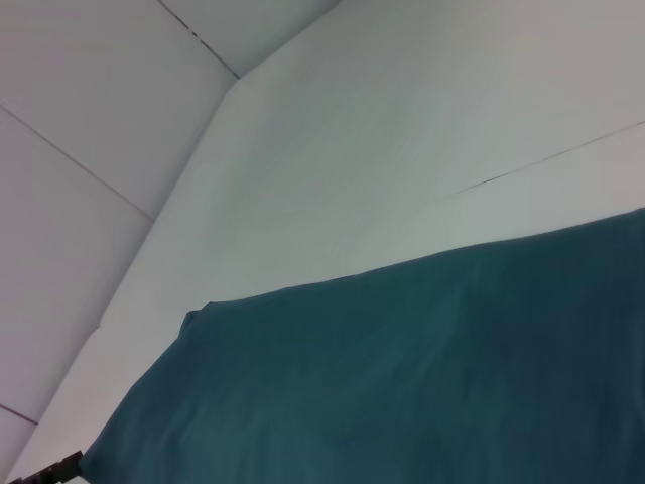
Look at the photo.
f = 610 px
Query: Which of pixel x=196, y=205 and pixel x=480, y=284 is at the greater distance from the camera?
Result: Pixel x=196, y=205.
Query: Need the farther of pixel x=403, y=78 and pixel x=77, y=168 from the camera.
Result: Pixel x=77, y=168.
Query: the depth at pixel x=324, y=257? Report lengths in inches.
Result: About 22.0 in.
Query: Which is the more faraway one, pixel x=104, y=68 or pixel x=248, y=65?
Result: Pixel x=248, y=65.
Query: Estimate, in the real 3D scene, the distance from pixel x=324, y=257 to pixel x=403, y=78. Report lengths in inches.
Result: About 9.5 in.
